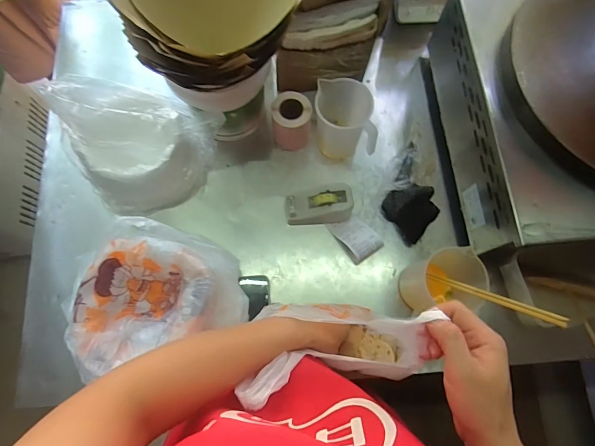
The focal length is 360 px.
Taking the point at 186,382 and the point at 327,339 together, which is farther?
the point at 327,339

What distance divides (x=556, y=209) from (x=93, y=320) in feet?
2.09

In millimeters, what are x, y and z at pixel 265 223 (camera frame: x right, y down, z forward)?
(-58, 1, 650)

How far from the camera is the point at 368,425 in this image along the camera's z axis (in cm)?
29.5

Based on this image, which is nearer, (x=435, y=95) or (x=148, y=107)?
(x=148, y=107)

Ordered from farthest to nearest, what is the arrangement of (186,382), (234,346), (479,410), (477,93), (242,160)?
(242,160) > (477,93) > (234,346) > (186,382) > (479,410)

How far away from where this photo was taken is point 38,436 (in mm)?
245

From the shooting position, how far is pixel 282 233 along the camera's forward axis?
0.65 meters

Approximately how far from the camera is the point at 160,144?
0.56 metres

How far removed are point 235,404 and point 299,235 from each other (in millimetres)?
338

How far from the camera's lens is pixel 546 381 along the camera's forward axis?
51.84 inches

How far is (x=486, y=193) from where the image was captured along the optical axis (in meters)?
0.55

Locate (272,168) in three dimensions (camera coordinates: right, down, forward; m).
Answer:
(-0.048, -0.102, 0.681)

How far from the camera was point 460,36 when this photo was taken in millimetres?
586

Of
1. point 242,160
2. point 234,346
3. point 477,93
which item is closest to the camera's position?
point 234,346

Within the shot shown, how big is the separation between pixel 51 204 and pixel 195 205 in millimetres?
265

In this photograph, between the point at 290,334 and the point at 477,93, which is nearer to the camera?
the point at 290,334

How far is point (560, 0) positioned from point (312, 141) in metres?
0.42

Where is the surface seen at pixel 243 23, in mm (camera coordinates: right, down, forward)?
(-78, -291, 526)

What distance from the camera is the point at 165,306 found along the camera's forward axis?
56.5 cm

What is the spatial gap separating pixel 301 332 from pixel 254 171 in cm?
35.7

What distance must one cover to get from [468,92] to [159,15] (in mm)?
471

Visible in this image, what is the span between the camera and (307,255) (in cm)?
63.8
